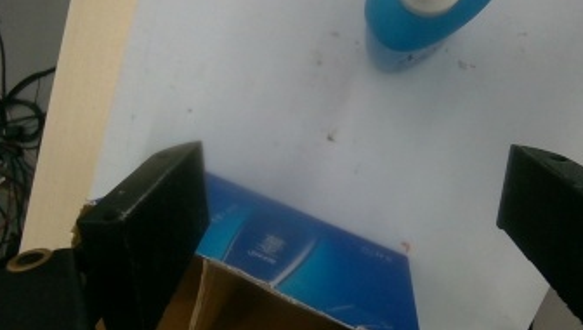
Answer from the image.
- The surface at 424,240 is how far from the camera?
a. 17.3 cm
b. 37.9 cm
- b.
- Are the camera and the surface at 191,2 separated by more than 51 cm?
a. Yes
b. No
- b.
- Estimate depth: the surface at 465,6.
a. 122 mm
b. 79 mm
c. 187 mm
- c.
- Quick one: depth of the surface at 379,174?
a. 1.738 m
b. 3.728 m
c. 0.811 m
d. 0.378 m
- d.
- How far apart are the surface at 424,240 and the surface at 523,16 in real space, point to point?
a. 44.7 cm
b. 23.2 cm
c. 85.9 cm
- b.
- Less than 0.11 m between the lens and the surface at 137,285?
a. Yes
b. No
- a.
